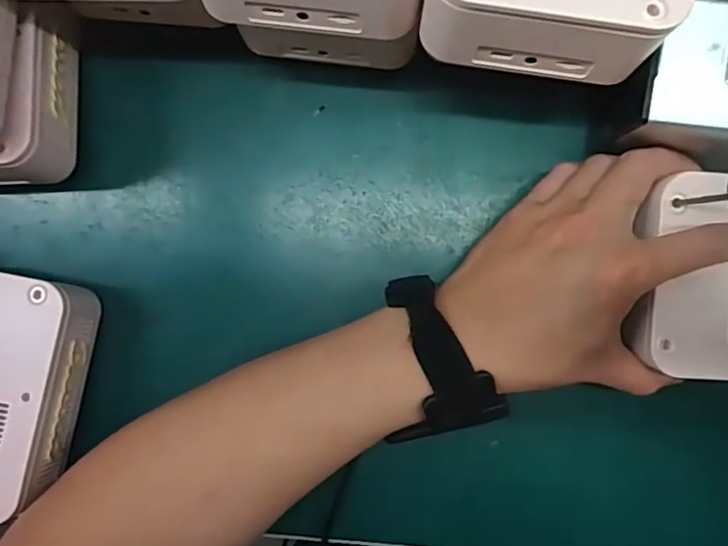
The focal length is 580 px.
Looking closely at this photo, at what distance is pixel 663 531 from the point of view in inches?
12.73

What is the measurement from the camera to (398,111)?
13.04 inches

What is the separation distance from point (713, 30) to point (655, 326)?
0.433ft

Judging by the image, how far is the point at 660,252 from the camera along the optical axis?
0.24 meters

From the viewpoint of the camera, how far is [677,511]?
32.9 cm

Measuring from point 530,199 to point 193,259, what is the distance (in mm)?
198

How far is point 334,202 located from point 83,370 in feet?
0.57

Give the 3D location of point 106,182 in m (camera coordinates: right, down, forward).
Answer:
(-0.153, -0.054, 0.346)

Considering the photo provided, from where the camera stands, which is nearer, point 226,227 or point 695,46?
point 695,46

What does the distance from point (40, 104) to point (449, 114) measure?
0.712 ft

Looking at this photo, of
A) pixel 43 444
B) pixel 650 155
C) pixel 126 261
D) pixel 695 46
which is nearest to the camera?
pixel 695 46

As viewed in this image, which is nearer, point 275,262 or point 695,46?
point 695,46

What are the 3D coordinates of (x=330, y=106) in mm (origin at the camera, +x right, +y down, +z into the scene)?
(-19, -98, 338)

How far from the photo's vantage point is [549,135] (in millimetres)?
328

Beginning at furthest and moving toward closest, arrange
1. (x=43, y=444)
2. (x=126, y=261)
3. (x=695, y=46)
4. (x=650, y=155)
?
(x=126, y=261) > (x=43, y=444) > (x=650, y=155) > (x=695, y=46)

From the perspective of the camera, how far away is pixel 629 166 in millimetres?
272

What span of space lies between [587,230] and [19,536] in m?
0.30

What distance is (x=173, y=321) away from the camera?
0.35 m

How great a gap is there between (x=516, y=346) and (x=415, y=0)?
153 mm

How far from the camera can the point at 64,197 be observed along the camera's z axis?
0.34 m

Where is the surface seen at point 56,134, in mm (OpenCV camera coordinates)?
(-165, -75, 313)

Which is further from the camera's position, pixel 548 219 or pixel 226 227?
pixel 226 227

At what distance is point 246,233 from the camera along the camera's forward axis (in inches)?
13.59
